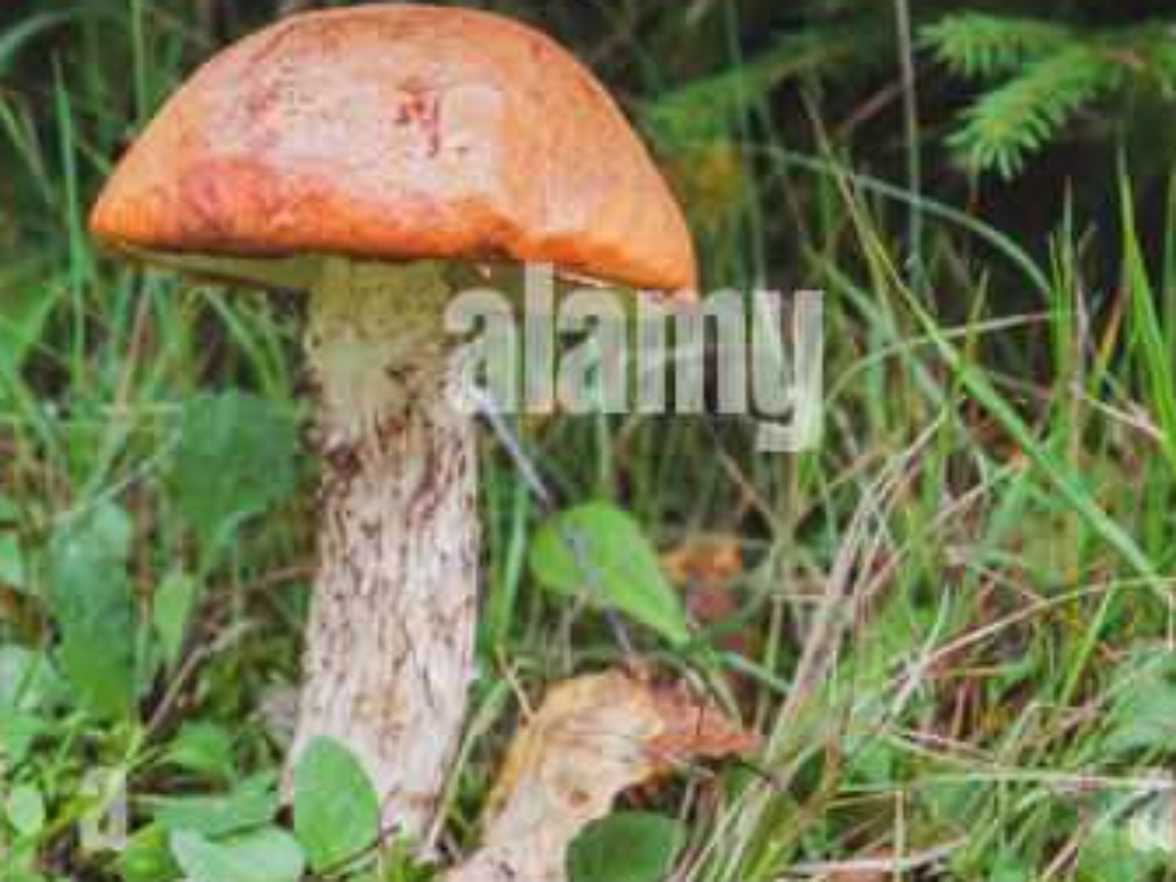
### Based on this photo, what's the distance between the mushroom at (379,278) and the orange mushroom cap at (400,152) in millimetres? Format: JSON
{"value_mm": 49}

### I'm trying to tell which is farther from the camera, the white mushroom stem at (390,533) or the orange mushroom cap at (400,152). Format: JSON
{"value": "white mushroom stem"}

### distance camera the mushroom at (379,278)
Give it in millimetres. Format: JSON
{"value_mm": 372}

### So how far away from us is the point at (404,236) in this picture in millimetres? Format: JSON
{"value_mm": 324}

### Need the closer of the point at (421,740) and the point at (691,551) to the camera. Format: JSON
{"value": "point at (421,740)"}

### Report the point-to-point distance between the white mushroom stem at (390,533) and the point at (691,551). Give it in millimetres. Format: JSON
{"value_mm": 128}

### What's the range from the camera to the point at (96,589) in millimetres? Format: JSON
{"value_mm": 423}

